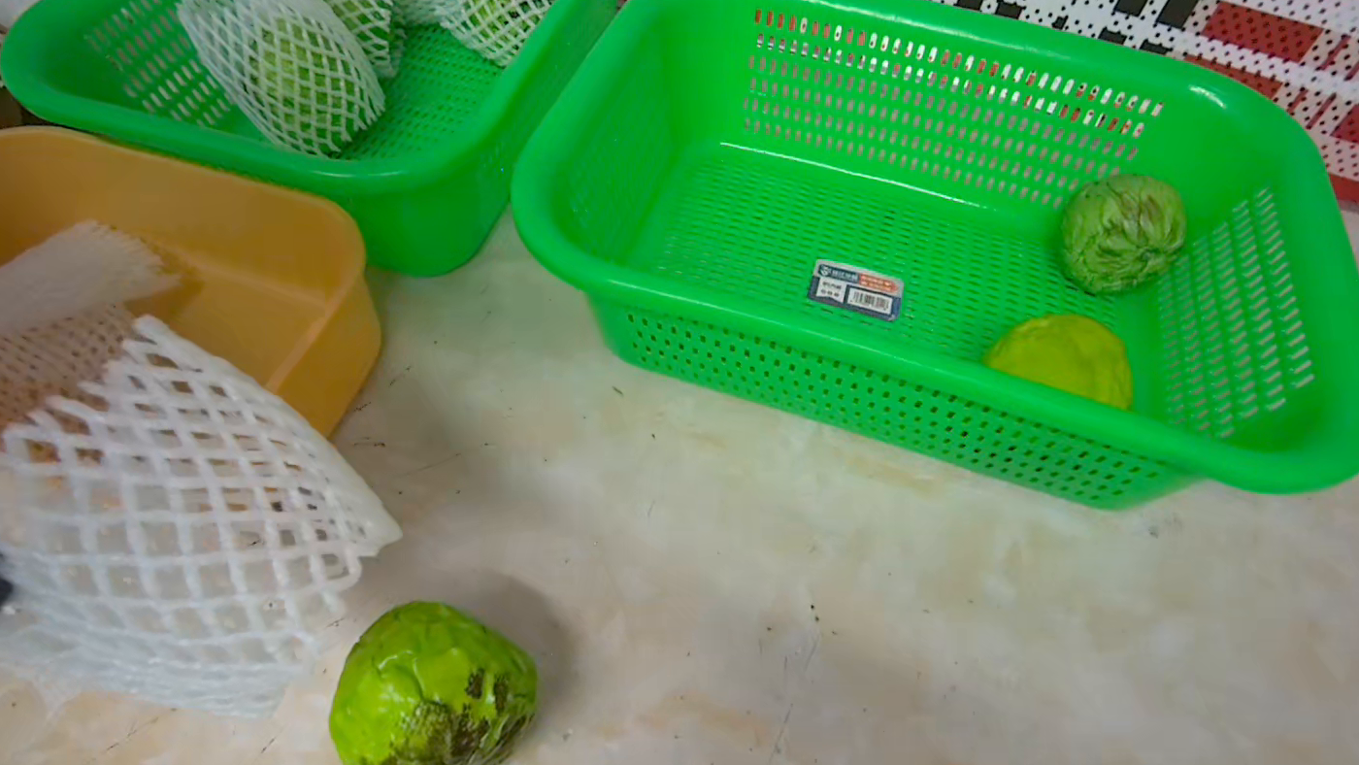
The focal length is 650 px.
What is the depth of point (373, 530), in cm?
21.1
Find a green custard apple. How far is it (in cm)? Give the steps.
Pixel: (437, 689)
Edges: (347, 658), (502, 761)
Apparent span = sqrt((502 - 347)**2 + (761 - 658)**2) = 186 px
Actual span ~ 6.5 cm
Distance from the camera = focal length * actual span / apparent span = 650 * 6.5 / 186 = 22.7 cm
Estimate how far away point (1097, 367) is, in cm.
29.0
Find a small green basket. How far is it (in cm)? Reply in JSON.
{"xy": [786, 122], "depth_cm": 44.6}
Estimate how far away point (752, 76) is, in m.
0.432
